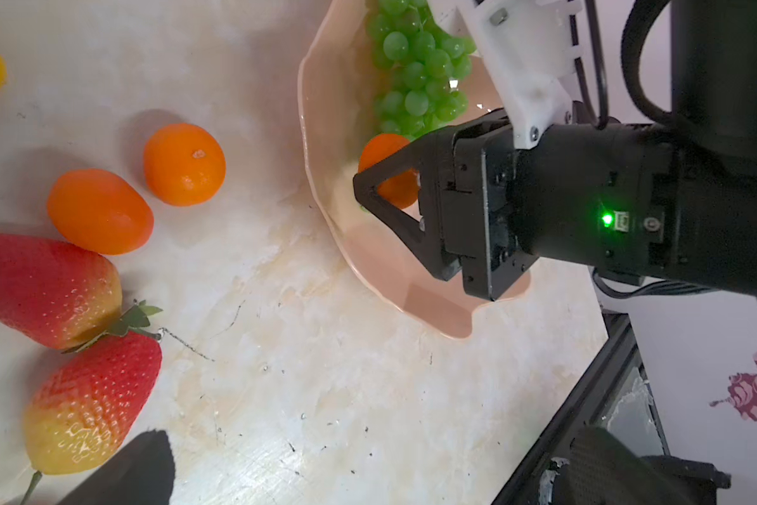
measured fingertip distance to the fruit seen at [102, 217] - 16 centimetres
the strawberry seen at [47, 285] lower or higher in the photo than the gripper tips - higher
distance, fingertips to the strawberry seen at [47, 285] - 15 centimetres
